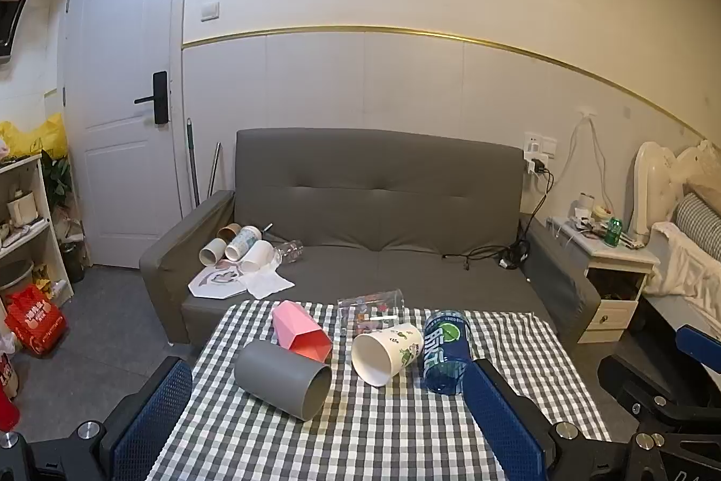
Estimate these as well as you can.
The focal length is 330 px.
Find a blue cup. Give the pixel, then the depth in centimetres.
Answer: [446, 350], 38.4 centimetres
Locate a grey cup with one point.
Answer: [283, 380]
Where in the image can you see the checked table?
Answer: [366, 463]
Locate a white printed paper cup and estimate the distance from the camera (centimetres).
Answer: [388, 353], 38.3 centimetres
